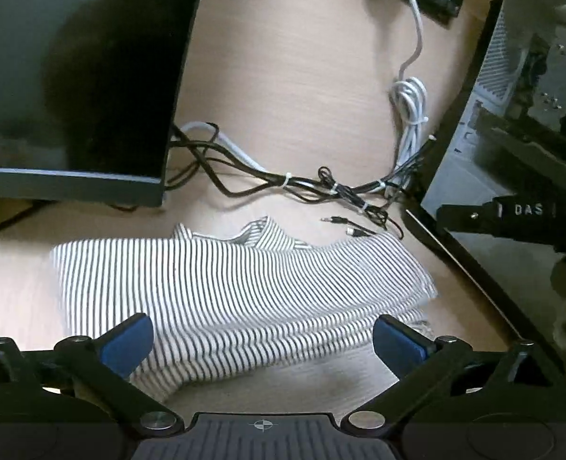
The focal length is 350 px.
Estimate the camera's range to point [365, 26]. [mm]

384

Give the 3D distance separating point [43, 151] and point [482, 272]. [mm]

443

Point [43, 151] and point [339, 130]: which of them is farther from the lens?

point [339, 130]

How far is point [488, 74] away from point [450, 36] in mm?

97

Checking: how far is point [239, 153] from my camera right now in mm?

414

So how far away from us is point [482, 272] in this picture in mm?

380

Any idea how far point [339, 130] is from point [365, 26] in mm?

145

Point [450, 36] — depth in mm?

416

